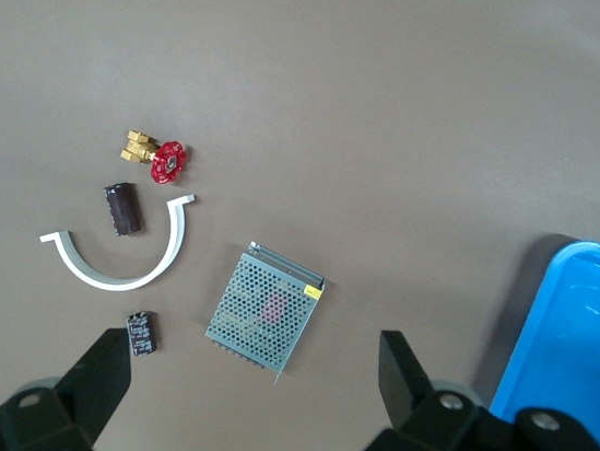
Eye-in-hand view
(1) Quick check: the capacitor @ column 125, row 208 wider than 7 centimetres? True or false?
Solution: false
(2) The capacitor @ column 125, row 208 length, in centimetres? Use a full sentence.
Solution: Physically, the capacitor @ column 125, row 208 is about 6.2 centimetres in length.
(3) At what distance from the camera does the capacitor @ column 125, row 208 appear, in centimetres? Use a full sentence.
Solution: The camera sees the capacitor @ column 125, row 208 at a depth of 50.3 centimetres.
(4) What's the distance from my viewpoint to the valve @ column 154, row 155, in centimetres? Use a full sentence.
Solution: The valve @ column 154, row 155 appears at a camera distance of 47.0 centimetres.
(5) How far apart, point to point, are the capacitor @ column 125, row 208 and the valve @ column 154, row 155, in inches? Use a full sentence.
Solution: The actual distance between the capacitor @ column 125, row 208 and the valve @ column 154, row 155 is close to 3.2 inches.
